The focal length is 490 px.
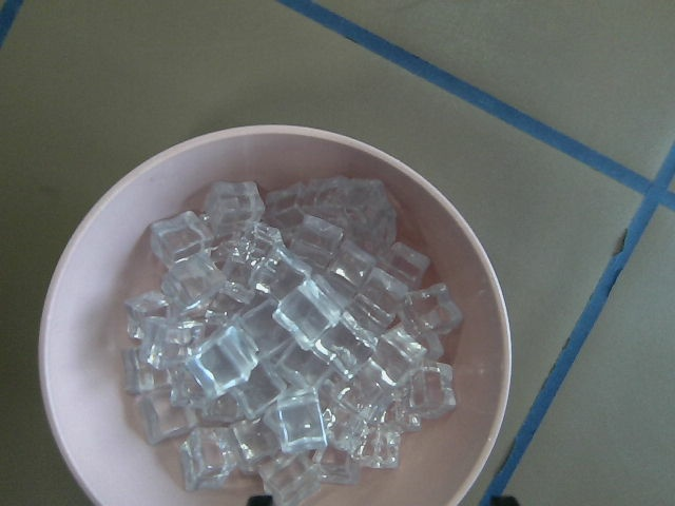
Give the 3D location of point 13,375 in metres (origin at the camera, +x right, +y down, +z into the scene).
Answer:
(-0.205, 0.078, 0.306)

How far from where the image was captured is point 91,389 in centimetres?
23.3

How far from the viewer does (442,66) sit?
30.1 centimetres

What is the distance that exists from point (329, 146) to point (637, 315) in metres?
0.236

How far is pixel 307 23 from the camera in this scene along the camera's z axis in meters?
0.299

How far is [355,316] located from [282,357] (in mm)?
43

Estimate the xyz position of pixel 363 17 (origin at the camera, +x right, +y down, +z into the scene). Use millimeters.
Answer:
(15, -144, 299)

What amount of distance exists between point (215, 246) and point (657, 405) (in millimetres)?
296

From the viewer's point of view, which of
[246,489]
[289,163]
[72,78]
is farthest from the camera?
[72,78]

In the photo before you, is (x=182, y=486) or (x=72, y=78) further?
(x=72, y=78)

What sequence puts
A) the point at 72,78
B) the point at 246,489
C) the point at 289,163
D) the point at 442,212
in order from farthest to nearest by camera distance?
1. the point at 72,78
2. the point at 246,489
3. the point at 289,163
4. the point at 442,212

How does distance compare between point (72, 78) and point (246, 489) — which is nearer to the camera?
point (246, 489)

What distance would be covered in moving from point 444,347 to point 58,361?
18.4 centimetres

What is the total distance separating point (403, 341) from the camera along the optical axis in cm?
24.9

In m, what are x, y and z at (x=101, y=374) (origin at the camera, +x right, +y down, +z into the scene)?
(-0.118, 0.062, 0.243)

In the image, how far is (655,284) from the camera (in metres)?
0.310

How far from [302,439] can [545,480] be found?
0.577 ft

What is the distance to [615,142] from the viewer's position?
30.5 cm

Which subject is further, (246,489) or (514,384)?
(514,384)

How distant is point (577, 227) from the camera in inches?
12.10

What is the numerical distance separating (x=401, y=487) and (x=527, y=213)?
0.178 meters

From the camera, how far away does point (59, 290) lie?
0.208 m

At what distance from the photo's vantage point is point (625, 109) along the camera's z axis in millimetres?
304
